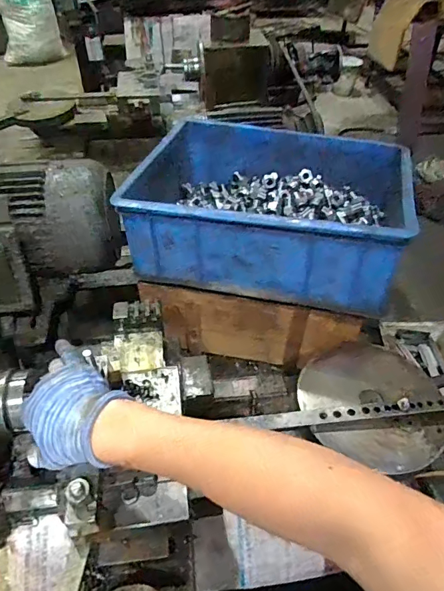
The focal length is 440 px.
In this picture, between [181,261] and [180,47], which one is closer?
[181,261]

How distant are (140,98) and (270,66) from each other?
15.03 inches

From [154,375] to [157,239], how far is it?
201 mm

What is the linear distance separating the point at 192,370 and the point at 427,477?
366mm

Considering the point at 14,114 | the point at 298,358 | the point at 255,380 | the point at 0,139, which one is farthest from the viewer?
the point at 0,139

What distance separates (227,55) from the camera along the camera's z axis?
119.9 cm

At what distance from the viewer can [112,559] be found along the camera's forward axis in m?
0.435

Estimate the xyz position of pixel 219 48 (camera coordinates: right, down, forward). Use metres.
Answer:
(-0.006, -0.682, 1.201)

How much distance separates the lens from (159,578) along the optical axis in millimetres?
427

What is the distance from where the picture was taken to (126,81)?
120.6 centimetres

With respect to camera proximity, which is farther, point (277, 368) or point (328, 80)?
point (328, 80)

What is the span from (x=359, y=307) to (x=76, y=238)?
0.448m

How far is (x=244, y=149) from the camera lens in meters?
0.805

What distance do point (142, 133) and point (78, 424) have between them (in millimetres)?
956

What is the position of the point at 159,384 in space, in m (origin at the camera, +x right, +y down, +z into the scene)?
(-0.075, 0.106, 0.518)

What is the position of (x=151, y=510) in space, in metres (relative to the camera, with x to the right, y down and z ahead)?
(-0.068, 0.208, 0.421)

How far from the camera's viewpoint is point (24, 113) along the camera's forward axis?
1.212 metres

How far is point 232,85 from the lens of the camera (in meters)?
1.230

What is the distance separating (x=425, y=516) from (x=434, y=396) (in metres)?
0.370

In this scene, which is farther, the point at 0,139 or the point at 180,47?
the point at 180,47

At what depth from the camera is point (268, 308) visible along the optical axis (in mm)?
678

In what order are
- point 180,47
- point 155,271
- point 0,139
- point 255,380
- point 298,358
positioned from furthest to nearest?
point 180,47, point 0,139, point 298,358, point 155,271, point 255,380

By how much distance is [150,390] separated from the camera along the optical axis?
0.512 meters
